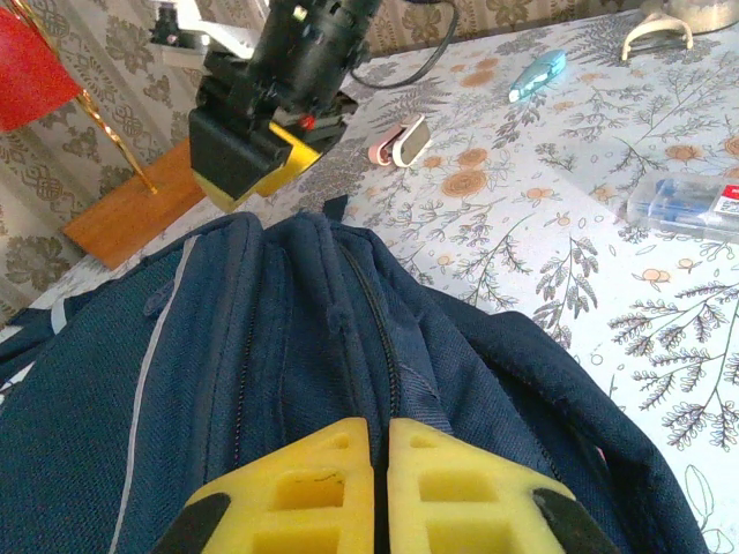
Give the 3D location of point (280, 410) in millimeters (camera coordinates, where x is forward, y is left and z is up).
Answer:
(120, 25, -35)

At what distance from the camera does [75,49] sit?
55.1 centimetres

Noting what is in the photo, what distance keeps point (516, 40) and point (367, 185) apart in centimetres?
32.0

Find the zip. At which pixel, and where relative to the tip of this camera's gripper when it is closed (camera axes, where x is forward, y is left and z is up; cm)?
[382,326], offset (2.7, -0.1, 2.1)

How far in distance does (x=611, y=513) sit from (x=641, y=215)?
222mm

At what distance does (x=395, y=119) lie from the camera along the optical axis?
531mm

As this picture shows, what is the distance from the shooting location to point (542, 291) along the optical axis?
281 millimetres

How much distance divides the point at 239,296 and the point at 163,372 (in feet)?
0.10

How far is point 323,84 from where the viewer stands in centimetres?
26.5

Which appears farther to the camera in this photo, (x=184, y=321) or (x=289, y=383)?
(x=184, y=321)

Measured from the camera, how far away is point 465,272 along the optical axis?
31.5 centimetres

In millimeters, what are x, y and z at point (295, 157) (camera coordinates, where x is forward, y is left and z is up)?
(326, 57, 87)

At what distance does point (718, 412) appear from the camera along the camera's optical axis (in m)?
0.20

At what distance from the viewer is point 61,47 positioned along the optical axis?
539mm

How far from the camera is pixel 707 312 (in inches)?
9.25

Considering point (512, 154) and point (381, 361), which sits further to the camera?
point (512, 154)

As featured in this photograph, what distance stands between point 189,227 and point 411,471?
0.50 meters
